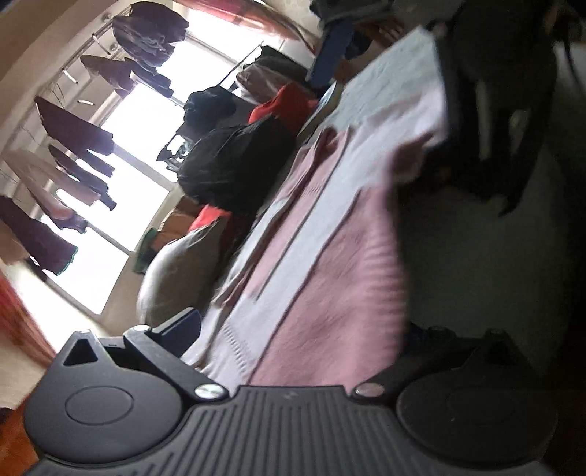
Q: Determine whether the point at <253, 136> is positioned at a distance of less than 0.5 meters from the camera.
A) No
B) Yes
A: A) No
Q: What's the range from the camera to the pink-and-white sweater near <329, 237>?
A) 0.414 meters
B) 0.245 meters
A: B) 0.245 meters
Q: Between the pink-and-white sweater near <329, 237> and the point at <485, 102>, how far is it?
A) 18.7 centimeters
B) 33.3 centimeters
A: A) 18.7 centimeters
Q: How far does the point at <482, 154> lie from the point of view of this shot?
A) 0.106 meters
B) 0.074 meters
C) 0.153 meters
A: B) 0.074 meters
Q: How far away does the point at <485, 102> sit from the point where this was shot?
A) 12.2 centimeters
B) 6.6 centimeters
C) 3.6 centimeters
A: B) 6.6 centimeters
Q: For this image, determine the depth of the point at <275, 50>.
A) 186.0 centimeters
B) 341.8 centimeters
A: A) 186.0 centimeters
